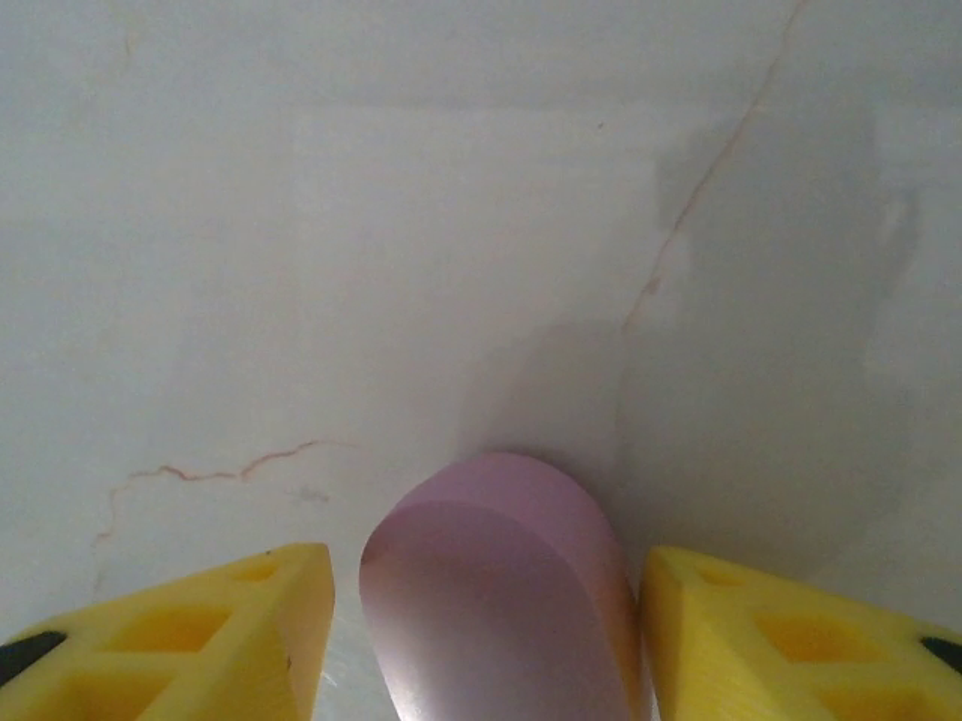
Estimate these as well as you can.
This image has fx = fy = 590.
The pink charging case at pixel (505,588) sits 11 mm from the gripper's fingertips.
